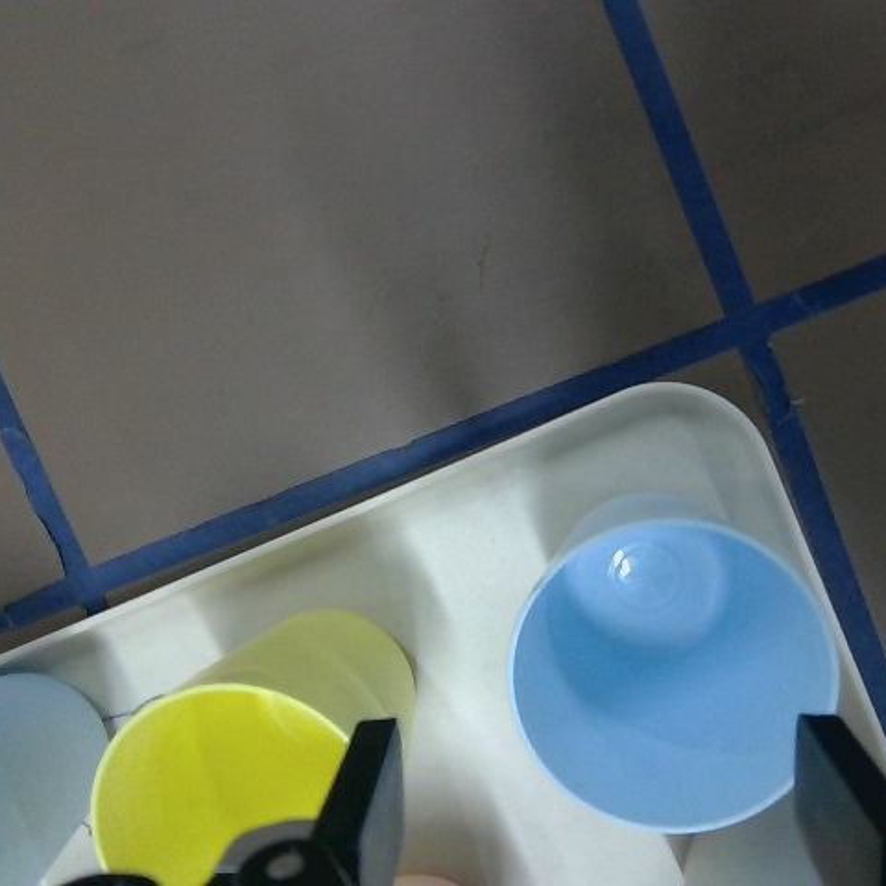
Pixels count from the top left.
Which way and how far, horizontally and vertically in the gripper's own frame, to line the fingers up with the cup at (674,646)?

Right by 3.4 cm, down by 2.1 cm.

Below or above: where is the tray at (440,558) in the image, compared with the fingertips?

Above.

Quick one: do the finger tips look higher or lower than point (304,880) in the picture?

Higher.

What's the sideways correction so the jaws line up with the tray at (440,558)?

Left by 4.3 cm.

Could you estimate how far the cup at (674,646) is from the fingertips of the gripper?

12.4 cm.

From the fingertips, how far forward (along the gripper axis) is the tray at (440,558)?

12.3 cm.

